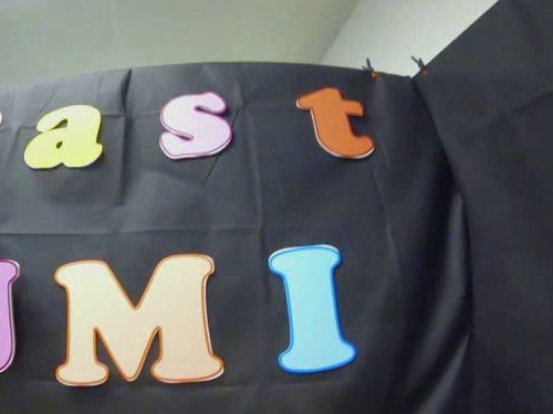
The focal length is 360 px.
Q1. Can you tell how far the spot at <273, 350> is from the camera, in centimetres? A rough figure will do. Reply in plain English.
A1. Seen from the camera, the spot at <273, 350> lies at a depth of 72 cm.

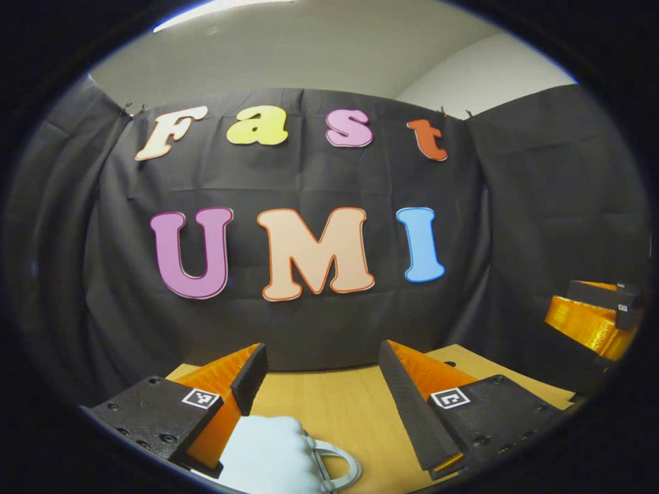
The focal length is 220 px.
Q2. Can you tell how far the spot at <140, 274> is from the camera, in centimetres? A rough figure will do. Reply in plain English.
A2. Seen from the camera, the spot at <140, 274> lies at a depth of 55 cm.

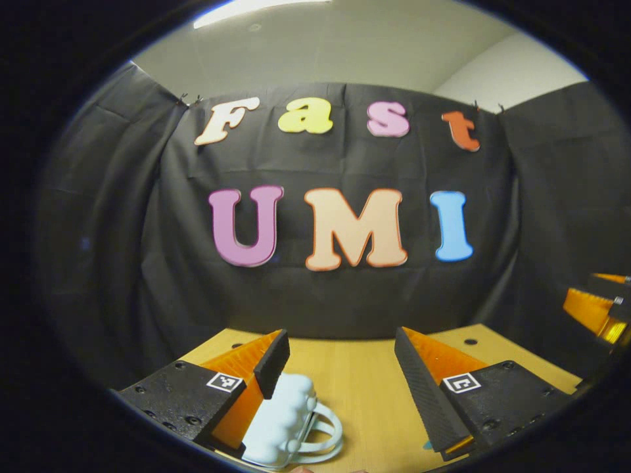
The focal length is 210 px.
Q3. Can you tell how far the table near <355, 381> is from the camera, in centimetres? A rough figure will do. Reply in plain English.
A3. Seen from the camera, the table near <355, 381> lies at a depth of 44 cm.

